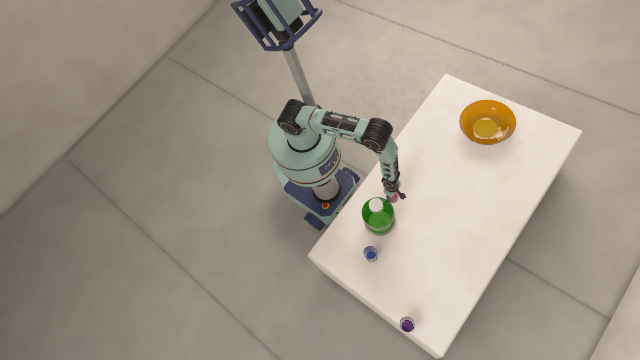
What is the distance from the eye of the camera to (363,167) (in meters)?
2.812

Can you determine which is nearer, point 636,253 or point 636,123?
point 636,253

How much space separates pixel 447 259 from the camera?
6.613ft

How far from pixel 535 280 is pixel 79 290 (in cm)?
309.6

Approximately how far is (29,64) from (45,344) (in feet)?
6.759

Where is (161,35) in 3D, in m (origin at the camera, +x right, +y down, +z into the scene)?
(-1.490, -1.358, 3.681)

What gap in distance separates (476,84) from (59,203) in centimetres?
348.6

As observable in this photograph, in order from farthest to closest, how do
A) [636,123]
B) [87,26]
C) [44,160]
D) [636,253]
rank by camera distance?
1. [44,160]
2. [87,26]
3. [636,123]
4. [636,253]

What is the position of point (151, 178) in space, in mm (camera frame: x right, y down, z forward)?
(-1371, -12, 3185)

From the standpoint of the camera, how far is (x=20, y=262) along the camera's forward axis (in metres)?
3.114

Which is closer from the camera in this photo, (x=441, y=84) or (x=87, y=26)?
(x=441, y=84)

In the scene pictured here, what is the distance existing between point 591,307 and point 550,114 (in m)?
1.265

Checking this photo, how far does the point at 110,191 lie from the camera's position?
3.221 meters

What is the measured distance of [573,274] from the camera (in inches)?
88.06

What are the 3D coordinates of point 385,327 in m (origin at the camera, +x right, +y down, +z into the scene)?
(0.390, 0.879, 2.333)

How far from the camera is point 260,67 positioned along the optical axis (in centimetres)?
344.3

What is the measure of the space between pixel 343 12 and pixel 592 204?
246.6 centimetres

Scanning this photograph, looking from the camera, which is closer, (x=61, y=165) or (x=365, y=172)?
(x=365, y=172)

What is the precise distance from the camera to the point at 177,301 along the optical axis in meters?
2.688

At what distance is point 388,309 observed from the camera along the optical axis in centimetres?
197.5

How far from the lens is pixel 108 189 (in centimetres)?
323.4

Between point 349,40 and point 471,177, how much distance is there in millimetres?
1769

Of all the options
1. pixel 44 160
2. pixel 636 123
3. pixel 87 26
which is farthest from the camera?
pixel 44 160
